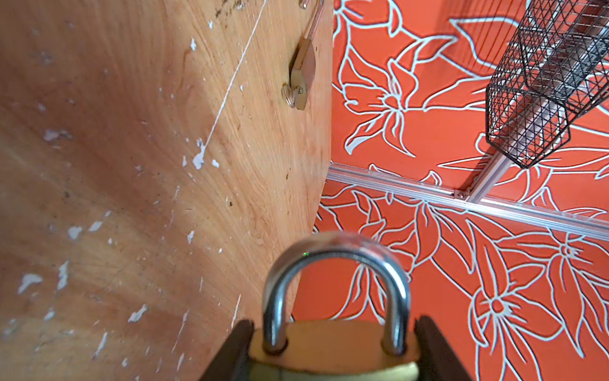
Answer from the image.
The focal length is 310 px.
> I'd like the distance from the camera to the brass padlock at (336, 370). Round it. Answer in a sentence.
In camera coordinates, the brass padlock at (336, 370) has a depth of 0.08 m.
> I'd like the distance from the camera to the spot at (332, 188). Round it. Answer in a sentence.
In camera coordinates, the spot at (332, 188) has a depth of 0.88 m.
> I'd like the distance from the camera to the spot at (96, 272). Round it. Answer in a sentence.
In camera coordinates, the spot at (96, 272) has a depth of 0.13 m.
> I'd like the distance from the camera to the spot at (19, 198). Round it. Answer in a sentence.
In camera coordinates, the spot at (19, 198) has a depth of 0.10 m.
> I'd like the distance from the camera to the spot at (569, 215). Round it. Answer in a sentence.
In camera coordinates, the spot at (569, 215) has a depth of 0.76 m.
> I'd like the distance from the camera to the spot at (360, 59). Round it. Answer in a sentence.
In camera coordinates, the spot at (360, 59) has a depth of 0.56 m.
